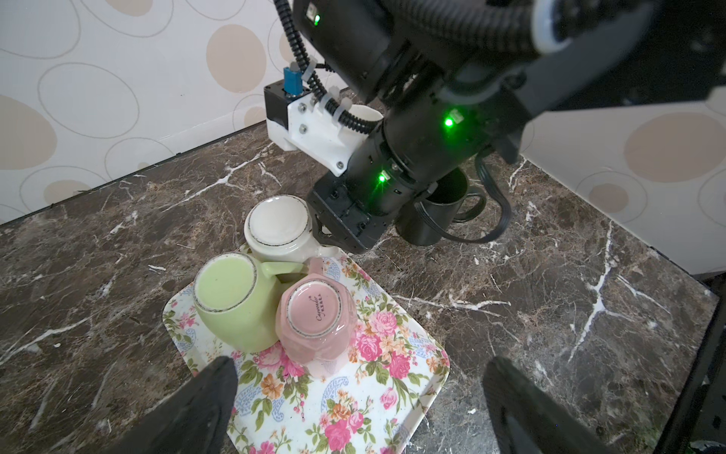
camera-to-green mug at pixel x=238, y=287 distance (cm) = 23.3
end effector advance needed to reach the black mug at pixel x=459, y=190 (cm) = 26.4
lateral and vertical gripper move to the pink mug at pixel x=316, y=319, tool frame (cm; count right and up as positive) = (-3.7, -7.6)
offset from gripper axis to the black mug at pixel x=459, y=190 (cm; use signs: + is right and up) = (+13.5, -2.6)
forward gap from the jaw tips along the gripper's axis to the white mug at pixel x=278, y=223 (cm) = 20.4
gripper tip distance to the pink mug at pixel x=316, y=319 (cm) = 12.9
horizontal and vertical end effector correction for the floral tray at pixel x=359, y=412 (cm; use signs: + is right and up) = (-0.1, -20.4)
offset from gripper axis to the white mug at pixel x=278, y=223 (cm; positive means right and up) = (-9.5, -4.3)
